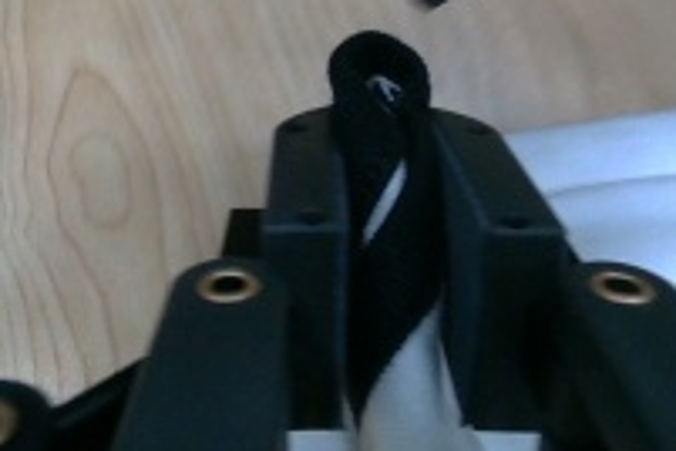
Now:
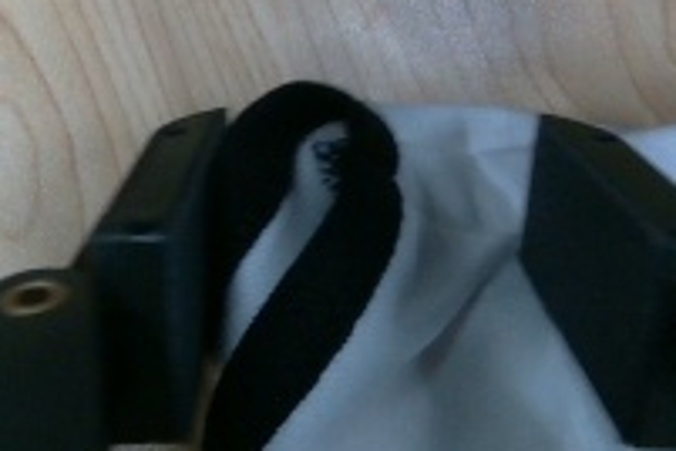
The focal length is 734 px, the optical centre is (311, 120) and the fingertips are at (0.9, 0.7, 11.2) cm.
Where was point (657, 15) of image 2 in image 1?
[581, 87]
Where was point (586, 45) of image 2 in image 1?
[526, 106]
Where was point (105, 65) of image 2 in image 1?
[177, 115]
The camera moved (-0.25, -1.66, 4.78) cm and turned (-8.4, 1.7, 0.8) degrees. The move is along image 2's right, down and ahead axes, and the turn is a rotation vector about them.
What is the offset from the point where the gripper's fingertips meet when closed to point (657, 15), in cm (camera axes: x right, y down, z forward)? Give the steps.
In image 1: (581, 87)
Lens distortion: small
Corrected for the turn = (581, 87) rotated by (8.4, -1.7, -0.8) degrees = (560, -25)
Shift in x = 560 - 657 = -97 px
Pixels from centre = 560 - 311 = 249 px
Depth = (focal length * move right - pixels from centre * move ahead) / shift = (734 * (-0.25) - 249 * 4.78) / (-97) = (-183.5 - 1190.22) / (-97) = -1373.72 / (-97) = 14.2 cm
Right of the camera = (x - centre x) * depth / focal length = (657 - 311) * 14.2 / 734 = 6.7 cm
Down from the camera = (y - centre y) * depth / focal length = (15 - 120) * 14.2 / 734 = -2.0 cm
From the fingertips = (right, down, depth) - fingertips = (6.7, -2.0, 14.2) - (0.9, 0.7, 11.2) = (5.8, -2.7, 3.0) cm
Between the fingers? no
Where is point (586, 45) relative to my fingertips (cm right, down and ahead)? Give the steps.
In image 1: (526, 106)
Lens distortion: small
Corrected for the turn = (526, 106) rotated by (8.4, -1.7, -0.8) degrees = (504, -5)
Shift in x = 504 - 586 = -82 px
Pixels from centre = 504 - 311 = 193 px
Depth = (focal length * move right - pixels from centre * move ahead) / shift = (734 * (-0.25) - 193 * 4.78) / (-82) = (-183.5 - 922.54) / (-82) = -1106.04 / (-82) = 13.5 cm
Right of the camera = (x - centre x) * depth / focal length = (586 - 311) * 13.5 / 734 = 5.1 cm
Down from the camera = (y - centre y) * depth / focal length = (45 - 120) * 13.5 / 734 = -1.4 cm
From the fingertips = (right, down, depth) - fingertips = (5.1, -1.4, 13.5) - (0.9, 0.7, 11.2) = (4.2, -2.1, 2.3) cm
Between the fingers? no
